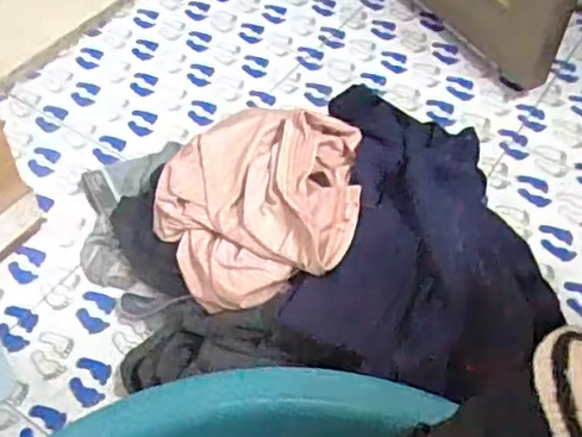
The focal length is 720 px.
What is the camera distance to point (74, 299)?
0.73 metres

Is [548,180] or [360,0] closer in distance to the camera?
[548,180]

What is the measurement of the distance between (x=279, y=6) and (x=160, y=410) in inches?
30.12

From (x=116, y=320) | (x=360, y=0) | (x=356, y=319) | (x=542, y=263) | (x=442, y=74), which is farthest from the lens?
(x=360, y=0)

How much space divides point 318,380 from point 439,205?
23.8 centimetres

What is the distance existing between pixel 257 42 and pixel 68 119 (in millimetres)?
291

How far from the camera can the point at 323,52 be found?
1.02 metres

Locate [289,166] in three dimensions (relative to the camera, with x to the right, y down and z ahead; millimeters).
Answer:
(-1, -48, 656)

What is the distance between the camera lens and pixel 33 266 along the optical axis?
754mm

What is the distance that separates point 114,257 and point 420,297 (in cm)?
33.7

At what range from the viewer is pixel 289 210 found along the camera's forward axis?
0.61 metres

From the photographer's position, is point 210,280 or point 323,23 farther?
point 323,23

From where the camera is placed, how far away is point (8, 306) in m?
0.72

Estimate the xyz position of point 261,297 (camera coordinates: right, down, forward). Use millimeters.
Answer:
(-25, 65, 602)

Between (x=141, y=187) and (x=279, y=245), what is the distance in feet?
0.78

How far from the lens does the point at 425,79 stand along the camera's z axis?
98.3cm

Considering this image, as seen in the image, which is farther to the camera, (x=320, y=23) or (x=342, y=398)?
(x=320, y=23)

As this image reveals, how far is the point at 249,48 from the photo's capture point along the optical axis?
101.1cm

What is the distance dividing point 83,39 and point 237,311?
0.58 m

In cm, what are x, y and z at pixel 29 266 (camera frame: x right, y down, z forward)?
(-27.7, 5.0, 75.3)

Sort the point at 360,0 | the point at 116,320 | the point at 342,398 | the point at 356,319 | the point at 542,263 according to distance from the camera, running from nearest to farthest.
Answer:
the point at 342,398, the point at 356,319, the point at 116,320, the point at 542,263, the point at 360,0

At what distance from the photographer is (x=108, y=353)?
68.9 centimetres

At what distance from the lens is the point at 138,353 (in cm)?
67.6
